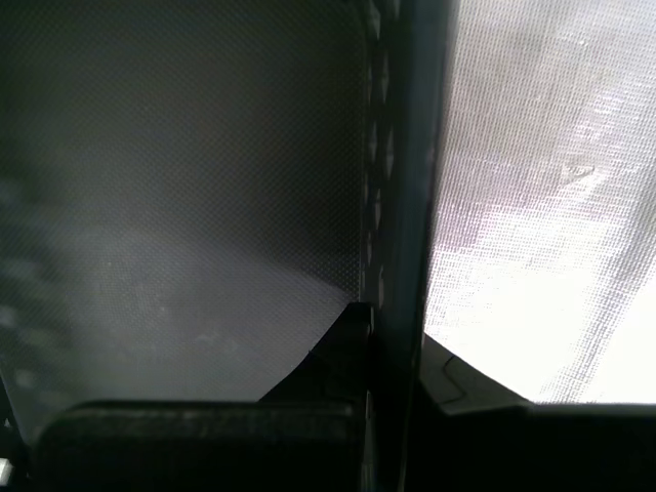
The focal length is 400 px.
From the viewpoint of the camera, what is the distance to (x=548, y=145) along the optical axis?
0.10m

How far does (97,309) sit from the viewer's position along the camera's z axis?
124 millimetres

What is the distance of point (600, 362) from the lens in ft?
0.42

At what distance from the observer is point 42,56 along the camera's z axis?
0.325 ft

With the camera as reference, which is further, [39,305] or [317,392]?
[39,305]

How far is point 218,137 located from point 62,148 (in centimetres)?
4.4

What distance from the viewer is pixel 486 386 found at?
0.06 meters

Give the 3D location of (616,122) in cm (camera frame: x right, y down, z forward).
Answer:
(7.4, -3.3, 10.3)

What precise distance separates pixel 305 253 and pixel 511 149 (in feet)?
0.21

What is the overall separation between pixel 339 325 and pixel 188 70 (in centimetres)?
7.4

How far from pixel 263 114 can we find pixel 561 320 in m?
0.11

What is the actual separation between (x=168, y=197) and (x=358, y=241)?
55mm

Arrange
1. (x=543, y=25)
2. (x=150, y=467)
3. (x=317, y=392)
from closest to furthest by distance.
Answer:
(x=150, y=467), (x=317, y=392), (x=543, y=25)

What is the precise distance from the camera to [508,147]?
10.5 centimetres

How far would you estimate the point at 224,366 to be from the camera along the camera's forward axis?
13.0 centimetres

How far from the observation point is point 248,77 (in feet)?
0.33

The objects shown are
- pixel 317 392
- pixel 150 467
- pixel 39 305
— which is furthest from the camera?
pixel 39 305

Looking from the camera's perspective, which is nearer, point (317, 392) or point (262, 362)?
point (317, 392)

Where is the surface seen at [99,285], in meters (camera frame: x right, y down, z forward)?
(-0.072, 0.011, 0.121)

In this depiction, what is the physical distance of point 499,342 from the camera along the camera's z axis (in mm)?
127

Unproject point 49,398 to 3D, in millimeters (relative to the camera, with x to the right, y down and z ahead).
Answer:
(-99, 52, 136)

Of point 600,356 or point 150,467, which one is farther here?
point 600,356
